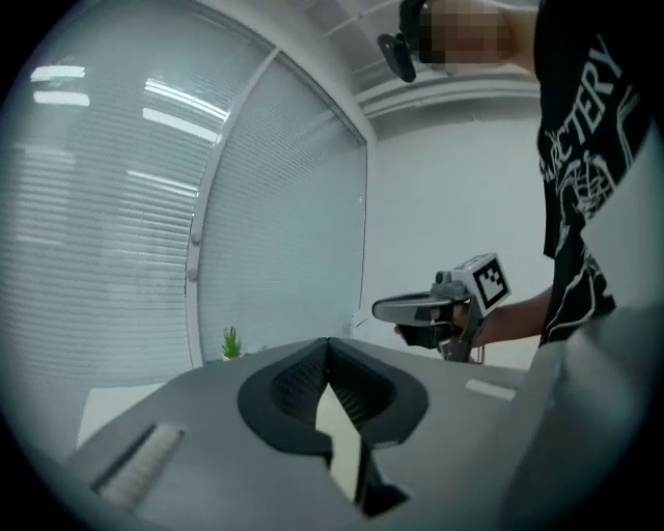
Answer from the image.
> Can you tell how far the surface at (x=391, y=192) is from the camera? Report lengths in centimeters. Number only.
110.0
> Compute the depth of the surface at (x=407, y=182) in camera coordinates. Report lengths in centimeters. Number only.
104.8
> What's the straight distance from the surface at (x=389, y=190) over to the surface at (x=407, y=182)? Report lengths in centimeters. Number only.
15.1
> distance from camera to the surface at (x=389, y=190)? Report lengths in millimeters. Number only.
1110
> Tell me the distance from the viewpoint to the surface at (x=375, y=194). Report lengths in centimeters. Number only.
116.5
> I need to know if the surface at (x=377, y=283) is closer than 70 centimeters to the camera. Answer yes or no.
No
